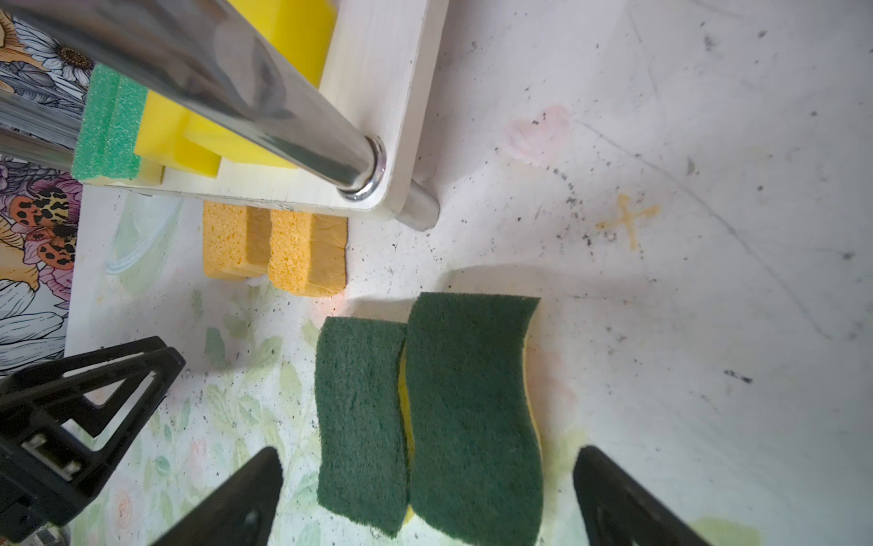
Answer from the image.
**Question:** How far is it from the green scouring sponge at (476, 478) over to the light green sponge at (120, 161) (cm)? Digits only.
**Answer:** 34.9

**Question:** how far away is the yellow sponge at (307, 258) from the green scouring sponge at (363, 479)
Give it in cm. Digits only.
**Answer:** 13.4

